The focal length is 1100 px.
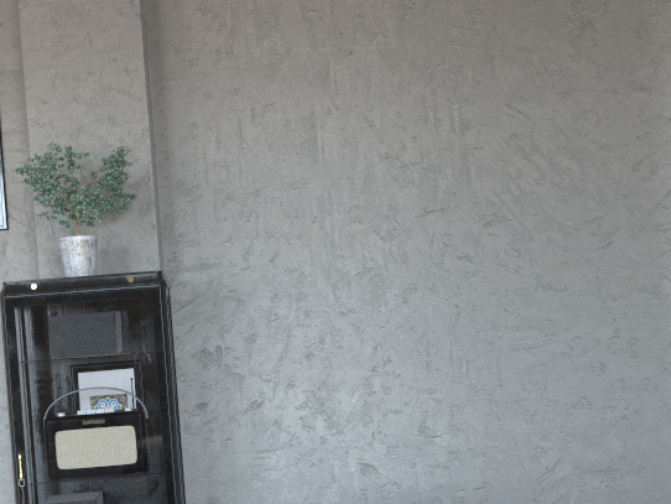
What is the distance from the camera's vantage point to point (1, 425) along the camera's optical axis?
4.29m

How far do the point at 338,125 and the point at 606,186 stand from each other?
3.70 feet

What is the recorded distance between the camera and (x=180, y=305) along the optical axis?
4388mm

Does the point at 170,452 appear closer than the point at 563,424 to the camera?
Yes

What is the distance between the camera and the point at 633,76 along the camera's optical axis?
4.63 metres

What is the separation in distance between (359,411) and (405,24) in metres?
1.59

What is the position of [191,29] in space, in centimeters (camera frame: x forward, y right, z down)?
(445, -58, -90)

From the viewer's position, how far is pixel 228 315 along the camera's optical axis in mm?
4405

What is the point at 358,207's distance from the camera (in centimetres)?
448

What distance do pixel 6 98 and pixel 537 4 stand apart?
219cm

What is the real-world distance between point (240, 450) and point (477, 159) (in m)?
1.53

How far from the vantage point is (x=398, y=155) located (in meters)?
4.51

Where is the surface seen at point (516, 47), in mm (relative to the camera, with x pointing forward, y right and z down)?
(4586, 738, -833)

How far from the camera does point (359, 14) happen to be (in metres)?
4.53

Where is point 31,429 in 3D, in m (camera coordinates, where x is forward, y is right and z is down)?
(3.70, -1.05, 0.61)

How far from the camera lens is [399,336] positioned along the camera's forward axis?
4.47 metres

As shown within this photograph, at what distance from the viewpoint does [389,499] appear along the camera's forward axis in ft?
14.5

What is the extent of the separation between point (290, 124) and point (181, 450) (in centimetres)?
139

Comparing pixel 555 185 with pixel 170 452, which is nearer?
pixel 170 452

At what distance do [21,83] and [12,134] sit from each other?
0.68 feet
